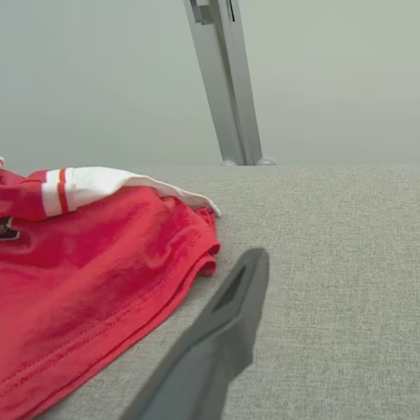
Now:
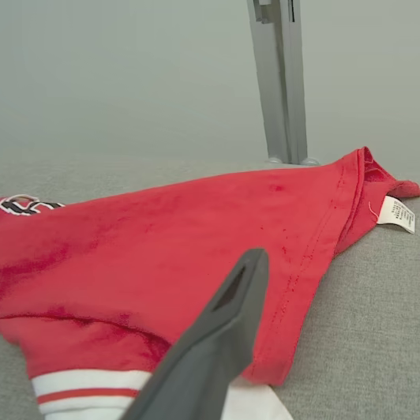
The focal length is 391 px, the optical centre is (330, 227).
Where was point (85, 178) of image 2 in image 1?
hidden
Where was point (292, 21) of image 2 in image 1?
[232, 21]
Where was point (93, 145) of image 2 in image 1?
[39, 160]
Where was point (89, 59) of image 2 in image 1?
[26, 71]
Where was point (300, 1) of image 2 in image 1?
[238, 0]
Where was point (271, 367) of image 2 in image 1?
hidden
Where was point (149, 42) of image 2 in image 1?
[87, 50]
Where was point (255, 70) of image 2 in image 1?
[200, 72]
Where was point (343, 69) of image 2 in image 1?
[289, 66]
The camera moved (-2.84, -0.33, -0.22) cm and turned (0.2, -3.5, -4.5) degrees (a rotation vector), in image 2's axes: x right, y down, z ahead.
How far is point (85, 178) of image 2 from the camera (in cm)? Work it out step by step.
In image 1: hidden, so can't triangulate
Estimated depth ≈ 38.8 cm
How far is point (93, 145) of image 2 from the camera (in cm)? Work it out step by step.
In image 1: (39, 160)
Lens distortion: too large to triangulate
Estimated depth ≈ 78.6 cm
